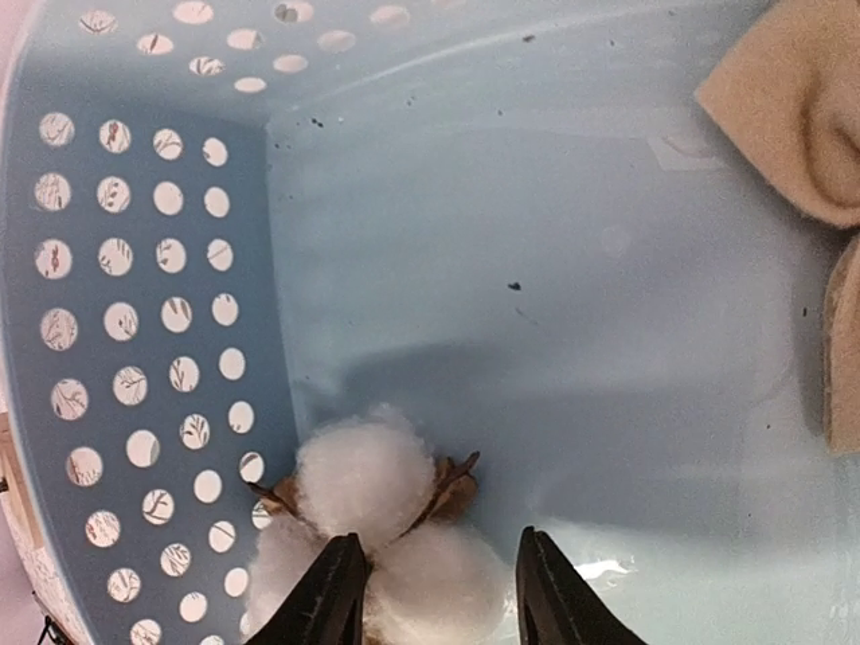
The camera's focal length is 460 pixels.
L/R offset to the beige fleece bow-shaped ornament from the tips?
Right by 6.6 centimetres.
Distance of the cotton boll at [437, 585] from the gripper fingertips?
~0.7 centimetres.
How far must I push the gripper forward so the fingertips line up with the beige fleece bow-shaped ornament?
~1.2 centimetres.
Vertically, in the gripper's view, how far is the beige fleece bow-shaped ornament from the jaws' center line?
Up by 10.0 centimetres.
